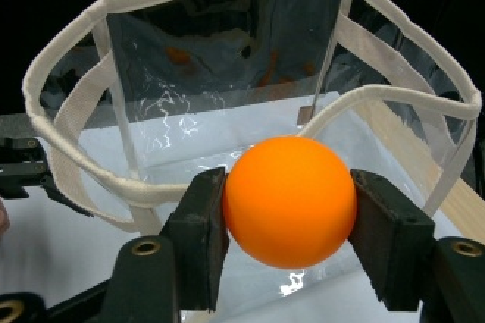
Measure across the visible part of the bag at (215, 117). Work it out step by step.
Physical size ~ 23.4 cm
Edges: (31, 117), (475, 117)
Size in the image = 475 - 31 = 444 px
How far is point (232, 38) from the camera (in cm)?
33.2
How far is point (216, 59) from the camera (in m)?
0.348
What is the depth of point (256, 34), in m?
0.334
